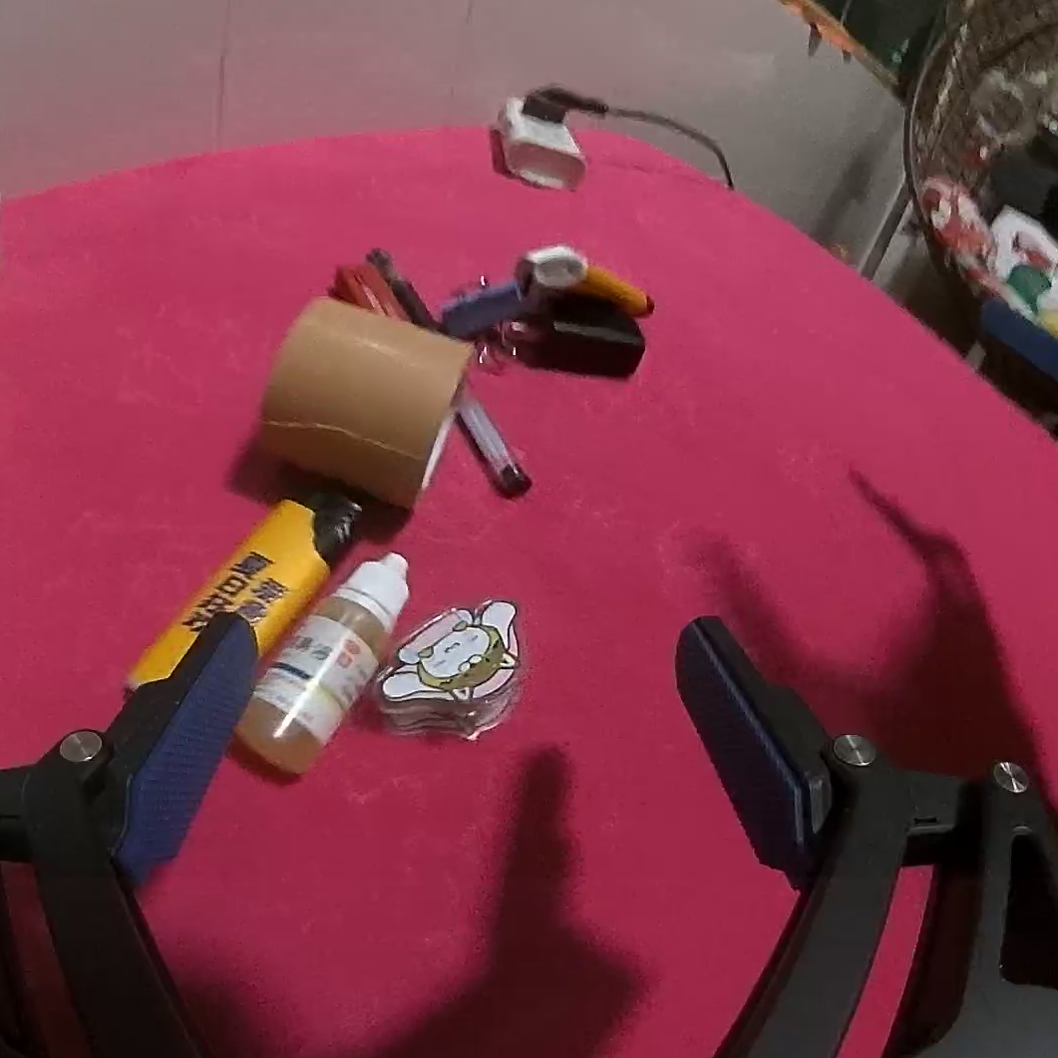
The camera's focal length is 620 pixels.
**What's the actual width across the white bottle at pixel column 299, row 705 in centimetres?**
2.1

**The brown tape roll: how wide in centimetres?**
5.1

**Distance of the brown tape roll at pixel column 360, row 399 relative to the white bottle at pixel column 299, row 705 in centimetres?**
8.1

